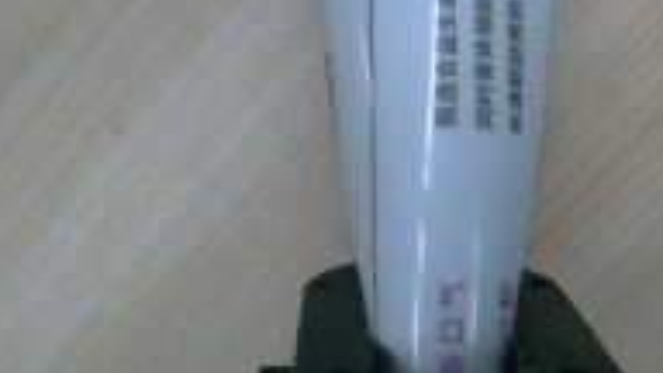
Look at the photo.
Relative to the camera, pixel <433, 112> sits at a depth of 79 millimetres.
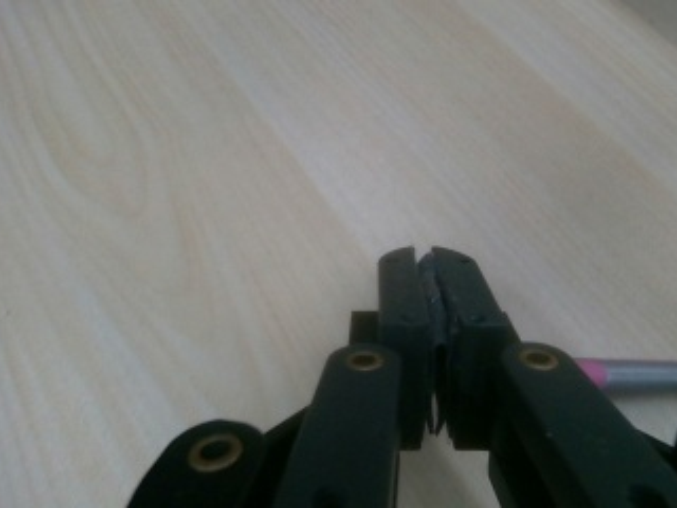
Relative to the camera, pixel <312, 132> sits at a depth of 146 millimetres.
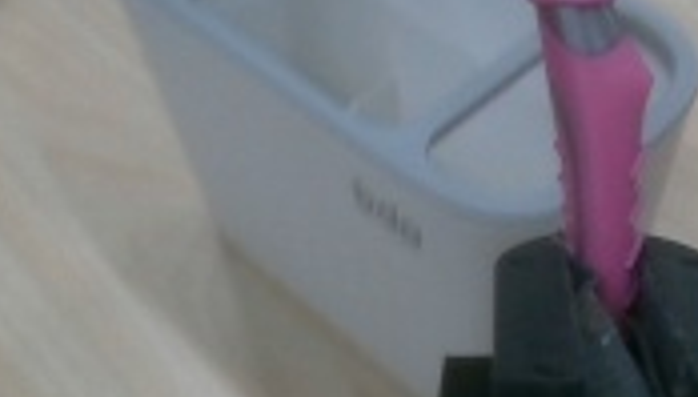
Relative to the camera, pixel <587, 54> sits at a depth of 89 millimetres.
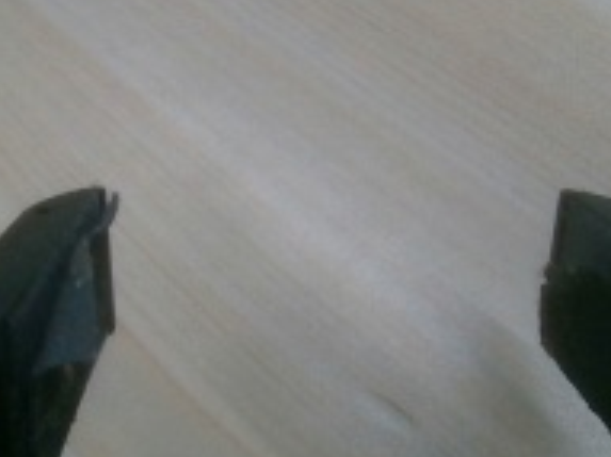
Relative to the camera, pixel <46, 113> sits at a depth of 153 millimetres.
